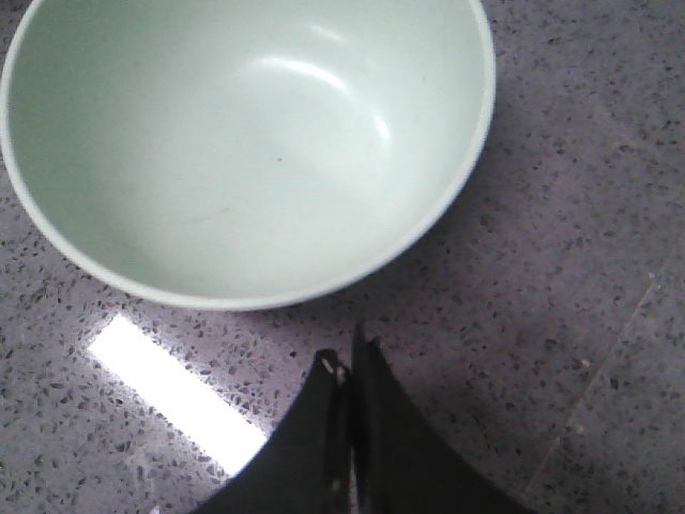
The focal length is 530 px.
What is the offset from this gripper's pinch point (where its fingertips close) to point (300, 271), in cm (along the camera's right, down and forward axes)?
(-1.6, -2.3, 5.4)

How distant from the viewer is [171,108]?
0.19 m

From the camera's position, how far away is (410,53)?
0.17 metres

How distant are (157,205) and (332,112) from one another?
7.0cm

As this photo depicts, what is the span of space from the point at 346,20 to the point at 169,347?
0.412 feet

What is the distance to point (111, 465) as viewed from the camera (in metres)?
0.17

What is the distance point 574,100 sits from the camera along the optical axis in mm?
201

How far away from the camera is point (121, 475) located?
164 mm

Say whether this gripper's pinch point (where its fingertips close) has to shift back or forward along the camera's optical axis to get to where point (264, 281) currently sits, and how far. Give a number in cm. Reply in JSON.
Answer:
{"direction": "forward", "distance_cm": 5.0}

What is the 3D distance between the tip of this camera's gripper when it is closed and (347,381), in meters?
0.02

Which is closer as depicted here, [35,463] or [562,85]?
[35,463]

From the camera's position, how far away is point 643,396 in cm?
16.6

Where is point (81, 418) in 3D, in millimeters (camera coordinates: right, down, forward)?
(-82, 55, 170)

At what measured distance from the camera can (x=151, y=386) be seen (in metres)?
0.17

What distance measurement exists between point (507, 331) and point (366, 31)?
0.11 m

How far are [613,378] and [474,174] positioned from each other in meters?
0.08

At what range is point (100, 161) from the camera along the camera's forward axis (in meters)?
0.17

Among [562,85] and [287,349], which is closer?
[287,349]

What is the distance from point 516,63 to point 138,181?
0.484 feet

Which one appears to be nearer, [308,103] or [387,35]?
[387,35]

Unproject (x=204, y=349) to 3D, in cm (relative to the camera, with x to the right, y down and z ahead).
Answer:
(-4.4, 3.5, 17.5)

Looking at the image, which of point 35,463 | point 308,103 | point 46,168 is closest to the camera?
point 46,168

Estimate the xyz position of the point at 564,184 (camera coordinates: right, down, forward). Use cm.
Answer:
(8.1, -2.1, 19.0)

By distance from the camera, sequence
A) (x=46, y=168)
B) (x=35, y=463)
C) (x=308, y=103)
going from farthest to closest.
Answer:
(x=308, y=103), (x=35, y=463), (x=46, y=168)

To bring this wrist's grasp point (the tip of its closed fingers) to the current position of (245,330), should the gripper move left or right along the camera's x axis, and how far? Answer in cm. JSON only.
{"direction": "left", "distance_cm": 3.4}

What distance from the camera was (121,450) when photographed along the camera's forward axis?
0.546 feet
